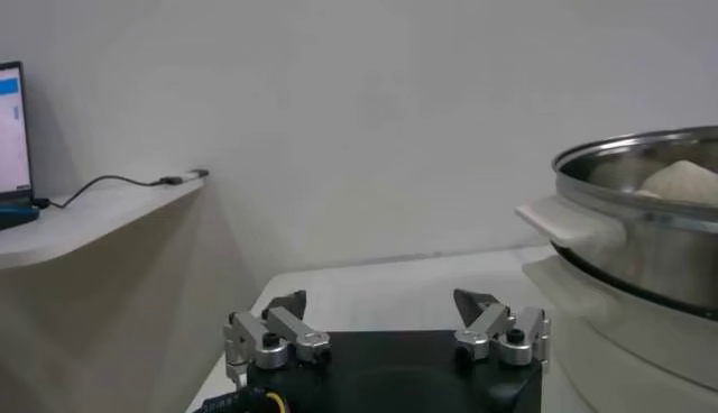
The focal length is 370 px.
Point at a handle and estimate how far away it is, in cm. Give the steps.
Position in the image: (577, 227)
Edge pixels: (522, 205), (619, 245)
Size in pixels = √((619 − 522)² + (245 − 205)²) = 105 px
Actual size ≈ 8.4 cm
Distance from the camera = focal length × actual size / size in pixels = 370 × 8.4 / 105 = 29.6 cm
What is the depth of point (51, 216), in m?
0.529
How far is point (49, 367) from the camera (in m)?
0.839
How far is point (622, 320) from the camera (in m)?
0.275
